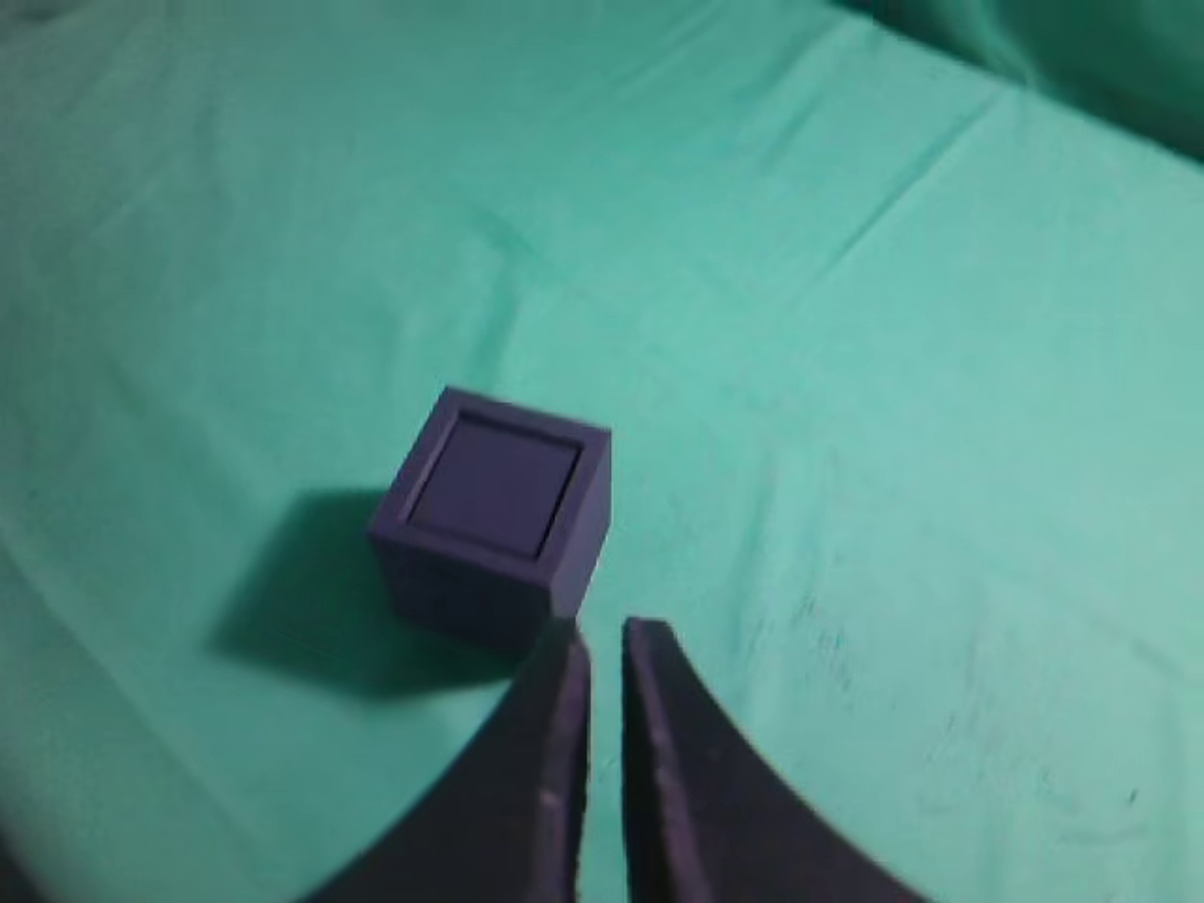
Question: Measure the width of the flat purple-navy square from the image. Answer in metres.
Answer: 0.056

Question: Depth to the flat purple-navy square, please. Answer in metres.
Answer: 0.384

